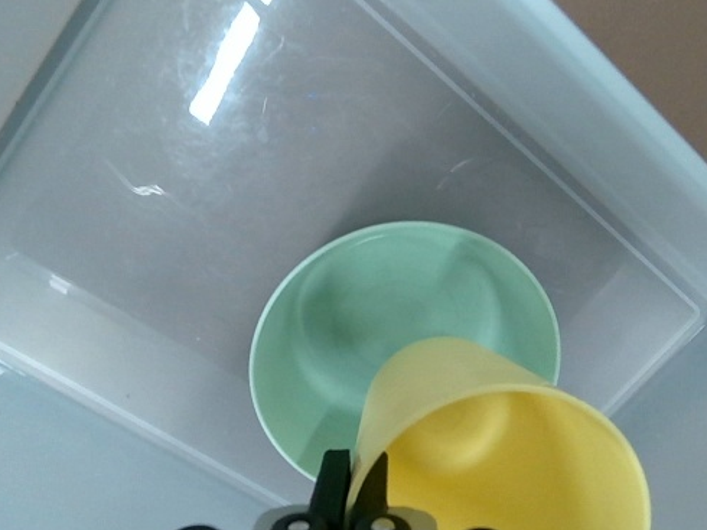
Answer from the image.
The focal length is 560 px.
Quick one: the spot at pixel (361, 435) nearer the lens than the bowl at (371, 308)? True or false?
true
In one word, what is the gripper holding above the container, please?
Cup
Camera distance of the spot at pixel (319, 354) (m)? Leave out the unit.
0.245
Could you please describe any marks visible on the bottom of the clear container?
It has light scratches and scuffs, along with some bright reflections.
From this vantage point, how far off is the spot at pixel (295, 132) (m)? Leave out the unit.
0.232
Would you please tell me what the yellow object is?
A yellow cup
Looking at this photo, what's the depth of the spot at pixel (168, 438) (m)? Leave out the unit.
0.276
